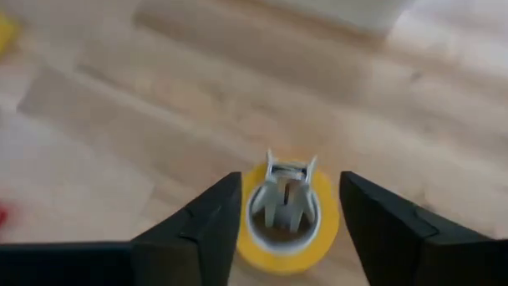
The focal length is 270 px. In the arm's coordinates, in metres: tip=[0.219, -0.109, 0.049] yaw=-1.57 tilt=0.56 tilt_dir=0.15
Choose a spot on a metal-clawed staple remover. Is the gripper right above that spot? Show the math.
Metal-clawed staple remover: at (285, 195)
Spot straight below the gripper: (296, 183)
Error right in the image ≈ -0.006 m
Error up in the image ≈ -0.007 m
Image right, in the arm's axes = (cos(yaw), sin(yaw)) = (cos(-1.57), sin(-1.57)) = (0.001, -1.000)
Image up, in the arm's axes = (-sin(yaw), cos(yaw)) = (1.000, 0.001)
Move = error right · image right + error up · image up = -0.006 · (0.001, -1.000) + (-0.007) · (1.000, 0.001) = (-0.007, 0.006) m
New position = tip + move = (0.219, -0.109) + (-0.007, 0.006) = (0.212, -0.103) m
Distance to move = √((-0.007)² + 0.006²) = 0.009 m
Lined up (within 0.02 m)? 0.009 < 0.02, so yes
